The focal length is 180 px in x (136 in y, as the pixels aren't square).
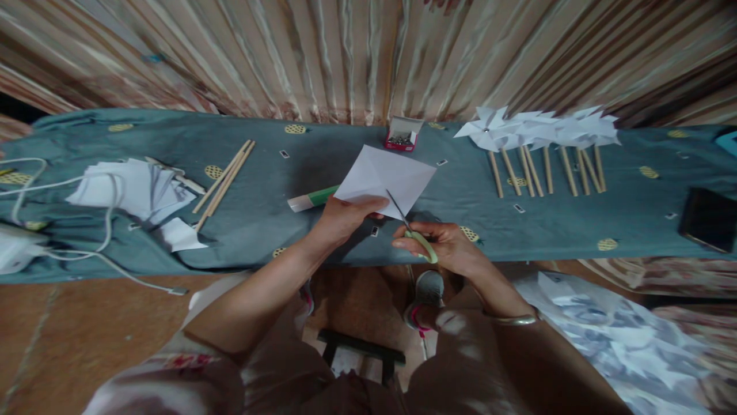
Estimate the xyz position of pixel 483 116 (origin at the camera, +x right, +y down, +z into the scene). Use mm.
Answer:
(243, -255, 371)

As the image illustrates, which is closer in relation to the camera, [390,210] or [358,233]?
[390,210]

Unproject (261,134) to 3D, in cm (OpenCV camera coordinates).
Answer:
(-19.2, -19.5, 34.9)

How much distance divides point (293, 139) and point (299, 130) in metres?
0.029

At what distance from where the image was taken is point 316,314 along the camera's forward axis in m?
0.643

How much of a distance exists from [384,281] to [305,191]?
573 mm

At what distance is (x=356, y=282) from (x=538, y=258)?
0.548 metres

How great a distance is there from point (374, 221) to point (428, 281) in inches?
20.58

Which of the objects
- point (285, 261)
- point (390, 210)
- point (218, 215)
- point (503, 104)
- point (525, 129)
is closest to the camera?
point (285, 261)

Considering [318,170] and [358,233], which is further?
[318,170]

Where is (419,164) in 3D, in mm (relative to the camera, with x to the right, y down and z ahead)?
(72, -80, 234)

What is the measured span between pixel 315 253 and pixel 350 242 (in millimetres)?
92

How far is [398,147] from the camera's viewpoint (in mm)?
350

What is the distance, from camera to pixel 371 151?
0.236 metres

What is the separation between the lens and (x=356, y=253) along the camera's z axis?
11.15 inches

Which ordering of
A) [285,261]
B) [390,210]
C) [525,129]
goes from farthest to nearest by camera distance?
1. [525,129]
2. [390,210]
3. [285,261]

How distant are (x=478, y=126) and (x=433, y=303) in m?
0.645

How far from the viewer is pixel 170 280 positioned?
67.6 cm

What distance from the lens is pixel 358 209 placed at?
207 millimetres

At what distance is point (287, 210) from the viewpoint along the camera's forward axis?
0.300 metres

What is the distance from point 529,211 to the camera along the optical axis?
338 millimetres

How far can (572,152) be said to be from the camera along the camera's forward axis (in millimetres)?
388
